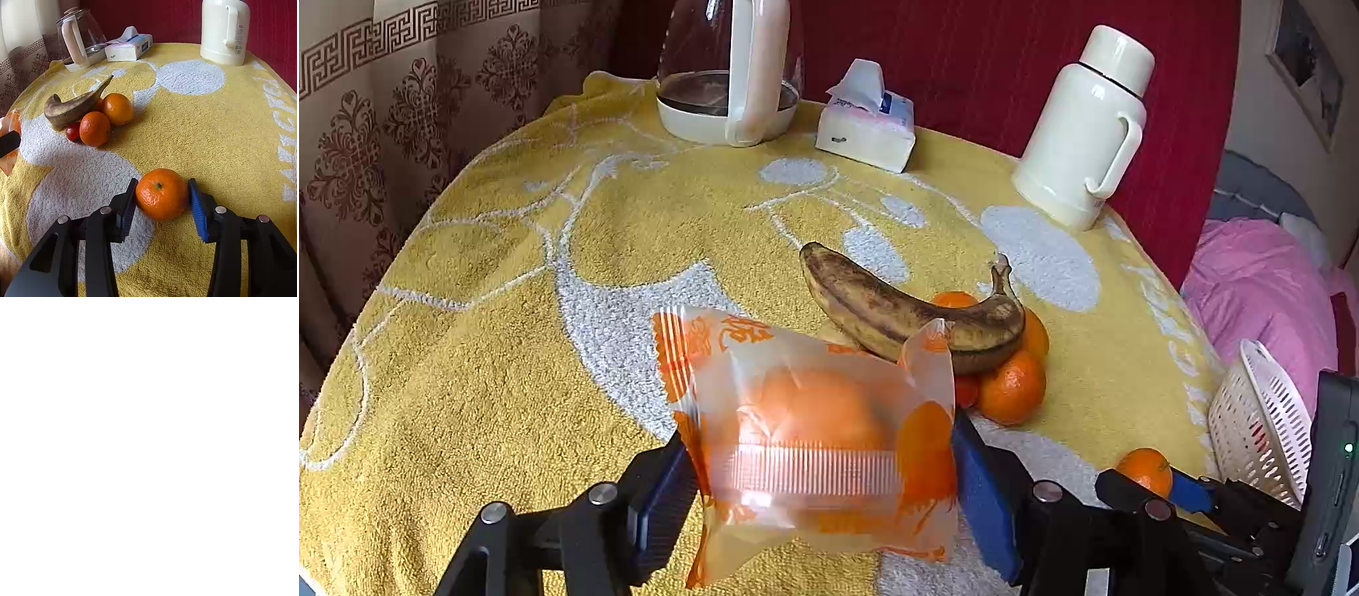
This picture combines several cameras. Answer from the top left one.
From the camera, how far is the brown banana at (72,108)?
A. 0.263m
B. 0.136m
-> B
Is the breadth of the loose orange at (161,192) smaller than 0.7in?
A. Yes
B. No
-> B
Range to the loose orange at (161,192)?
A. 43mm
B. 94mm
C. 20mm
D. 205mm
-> B
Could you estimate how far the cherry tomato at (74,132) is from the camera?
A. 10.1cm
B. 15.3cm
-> B
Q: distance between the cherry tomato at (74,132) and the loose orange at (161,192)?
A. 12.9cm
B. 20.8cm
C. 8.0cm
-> A
